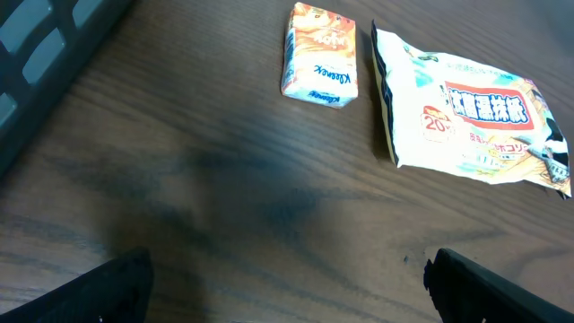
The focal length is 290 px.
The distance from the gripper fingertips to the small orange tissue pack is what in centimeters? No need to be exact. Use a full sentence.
From the end effector fingertips to the small orange tissue pack it is 16cm.
